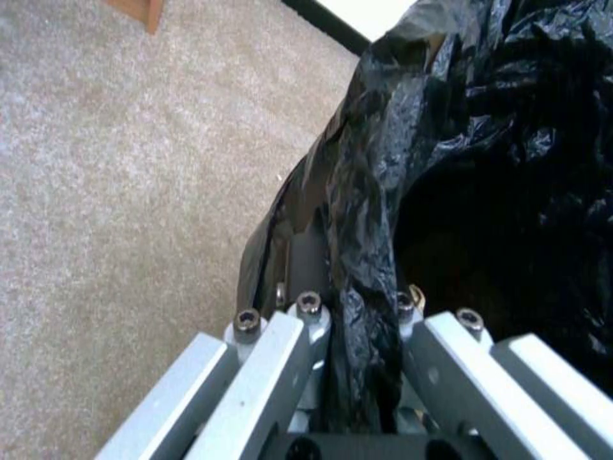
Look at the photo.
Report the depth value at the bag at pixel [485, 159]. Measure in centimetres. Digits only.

18.3

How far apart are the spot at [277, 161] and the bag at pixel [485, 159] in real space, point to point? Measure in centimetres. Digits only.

45.9

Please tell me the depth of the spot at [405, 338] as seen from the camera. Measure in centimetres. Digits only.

9.0

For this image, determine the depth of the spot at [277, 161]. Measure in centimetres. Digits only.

60.8

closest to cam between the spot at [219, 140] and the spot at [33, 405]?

spot at [33, 405]

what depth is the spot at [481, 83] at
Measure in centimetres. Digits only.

14.8

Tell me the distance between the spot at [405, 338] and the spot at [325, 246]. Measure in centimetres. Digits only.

3.6

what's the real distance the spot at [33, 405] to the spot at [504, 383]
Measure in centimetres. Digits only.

39.2

